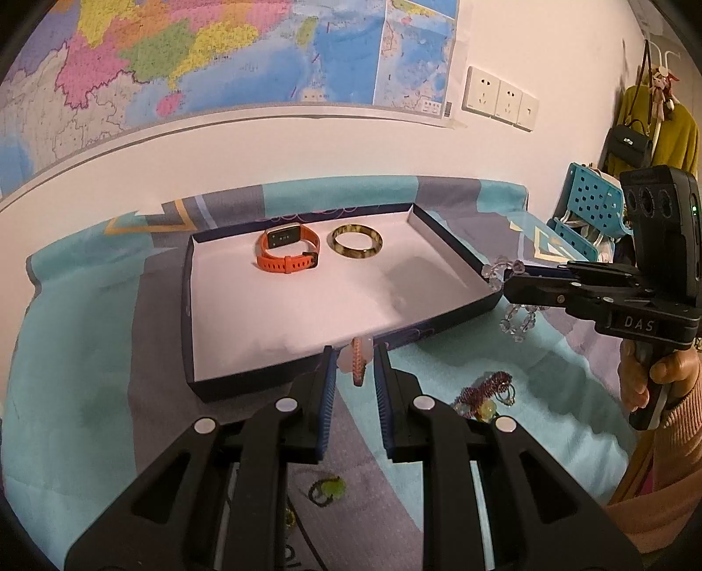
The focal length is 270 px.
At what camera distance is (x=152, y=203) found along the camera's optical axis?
281 mm

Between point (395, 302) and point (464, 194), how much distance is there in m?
0.353

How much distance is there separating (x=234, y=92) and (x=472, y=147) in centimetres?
43.3

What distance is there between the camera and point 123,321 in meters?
0.197

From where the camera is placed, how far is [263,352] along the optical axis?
0.664 ft

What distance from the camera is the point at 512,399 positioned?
0.620ft

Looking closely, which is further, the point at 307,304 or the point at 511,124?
the point at 511,124

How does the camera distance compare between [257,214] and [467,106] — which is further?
[467,106]

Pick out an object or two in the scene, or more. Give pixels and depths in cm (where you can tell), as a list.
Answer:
- clear crystal bead bracelet [518,319]
- white floor [228,308]: 23.1 cm
- mottled yellow bangle [356,242]
- green ring [327,490]
- blue crate [592,211]
- pink-orange braided bracelet [359,363]

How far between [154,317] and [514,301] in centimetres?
30.3

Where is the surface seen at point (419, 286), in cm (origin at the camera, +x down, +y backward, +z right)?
(0.3, -28.4, 7.1)

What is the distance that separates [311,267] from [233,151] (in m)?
0.193

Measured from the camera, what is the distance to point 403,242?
13.57 inches

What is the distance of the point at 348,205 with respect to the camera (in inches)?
15.69

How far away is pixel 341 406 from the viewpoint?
181 mm

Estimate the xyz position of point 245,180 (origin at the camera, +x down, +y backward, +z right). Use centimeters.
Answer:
(-14.1, -33.1, -14.7)

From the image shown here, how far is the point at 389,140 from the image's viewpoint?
0.381 meters

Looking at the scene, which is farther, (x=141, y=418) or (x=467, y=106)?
(x=467, y=106)
